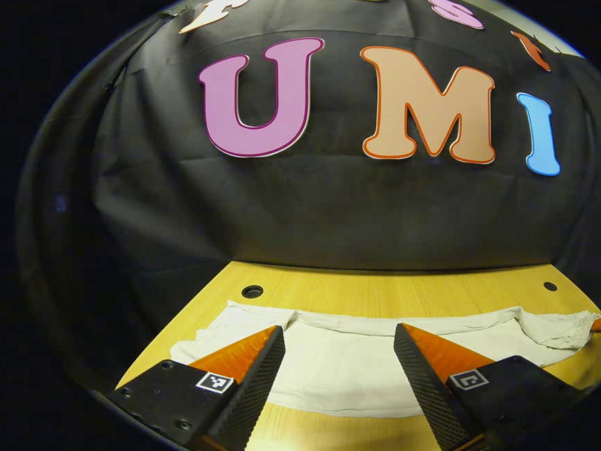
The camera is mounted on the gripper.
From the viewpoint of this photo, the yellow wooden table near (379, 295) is 0.458 meters away.
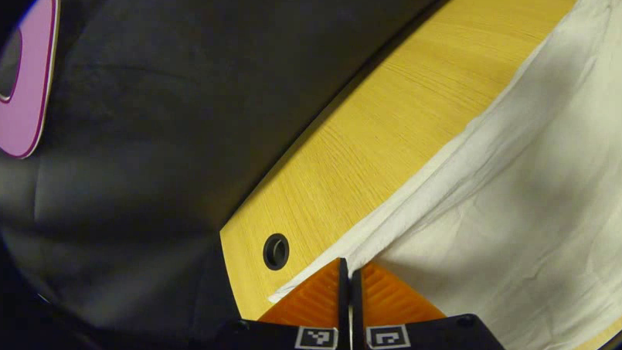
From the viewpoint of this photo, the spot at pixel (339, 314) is 0.084 meters away.
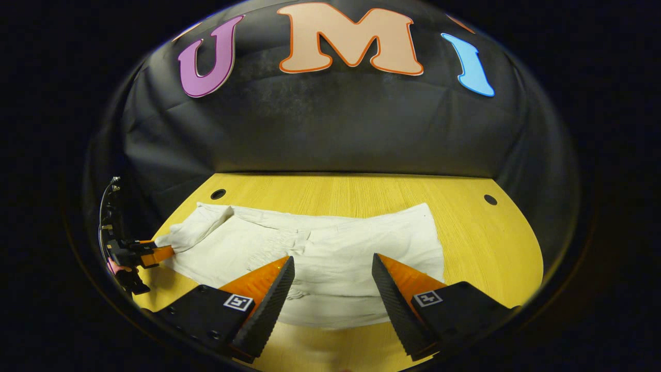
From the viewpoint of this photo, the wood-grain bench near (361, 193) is 0.452 meters away.
